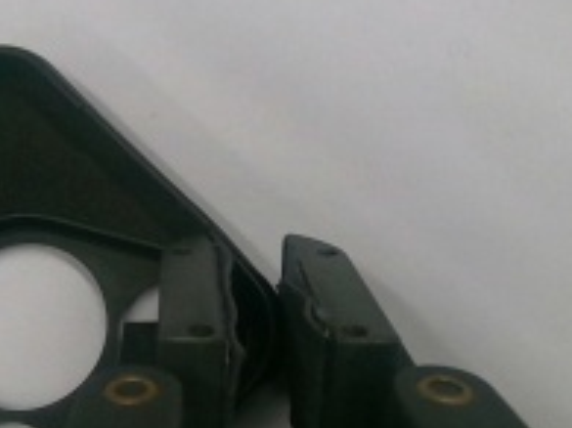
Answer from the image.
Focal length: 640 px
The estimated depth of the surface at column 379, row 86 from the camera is 5 inches.
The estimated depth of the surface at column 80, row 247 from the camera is 4 inches.
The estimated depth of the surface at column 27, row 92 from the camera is 4 inches.
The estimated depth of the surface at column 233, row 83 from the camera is 5 inches.
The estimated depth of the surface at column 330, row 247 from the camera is 4 inches.
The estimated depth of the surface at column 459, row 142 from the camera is 5 inches.
